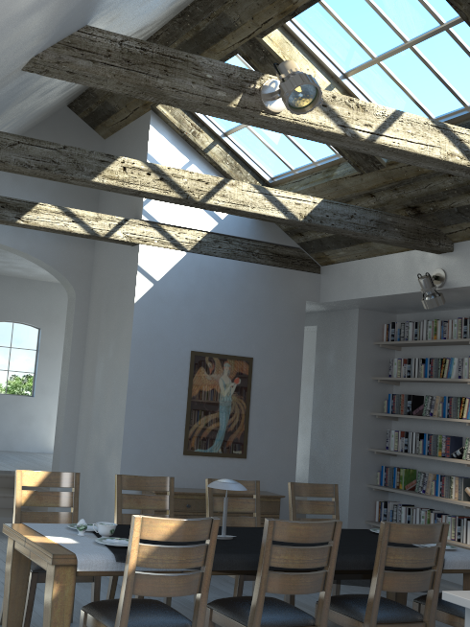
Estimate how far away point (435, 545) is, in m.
5.638
